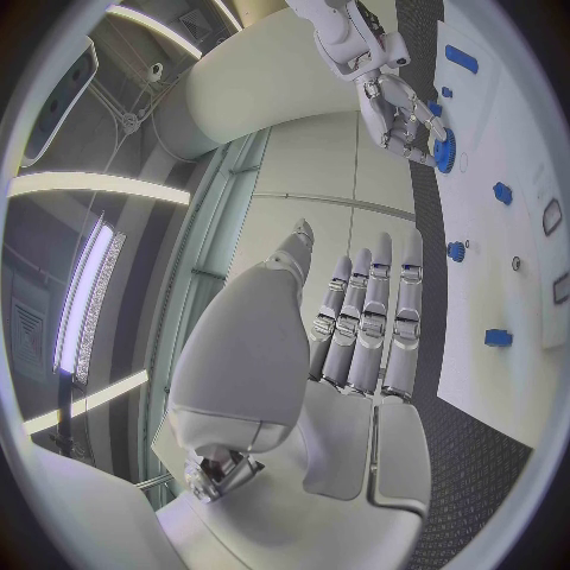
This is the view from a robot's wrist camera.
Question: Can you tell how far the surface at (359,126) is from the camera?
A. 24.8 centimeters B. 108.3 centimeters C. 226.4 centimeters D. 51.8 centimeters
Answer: B. 108.3 centimeters

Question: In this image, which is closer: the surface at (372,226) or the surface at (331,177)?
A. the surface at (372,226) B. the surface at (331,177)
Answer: A. the surface at (372,226)

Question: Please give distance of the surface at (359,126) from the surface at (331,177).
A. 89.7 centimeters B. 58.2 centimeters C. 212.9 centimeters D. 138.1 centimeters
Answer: B. 58.2 centimeters

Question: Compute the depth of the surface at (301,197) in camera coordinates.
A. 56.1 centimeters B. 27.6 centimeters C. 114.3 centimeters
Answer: C. 114.3 centimeters

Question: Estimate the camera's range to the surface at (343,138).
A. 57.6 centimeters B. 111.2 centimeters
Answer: B. 111.2 centimeters

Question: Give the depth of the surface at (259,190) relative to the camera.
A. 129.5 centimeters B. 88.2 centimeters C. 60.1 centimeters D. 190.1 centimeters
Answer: A. 129.5 centimeters

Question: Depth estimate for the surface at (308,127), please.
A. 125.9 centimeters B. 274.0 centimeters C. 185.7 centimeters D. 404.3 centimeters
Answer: A. 125.9 centimeters

